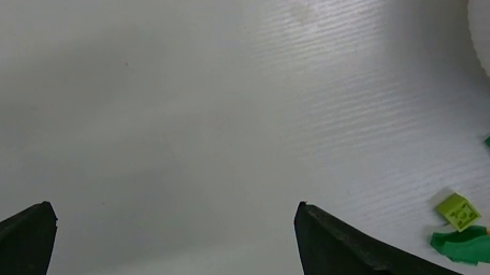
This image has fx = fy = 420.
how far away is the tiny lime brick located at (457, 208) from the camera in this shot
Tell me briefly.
In camera coordinates, the tiny lime brick located at (457, 208) has a depth of 260 millimetres.
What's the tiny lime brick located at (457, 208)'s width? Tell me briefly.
The breadth of the tiny lime brick located at (457, 208) is about 20 millimetres.
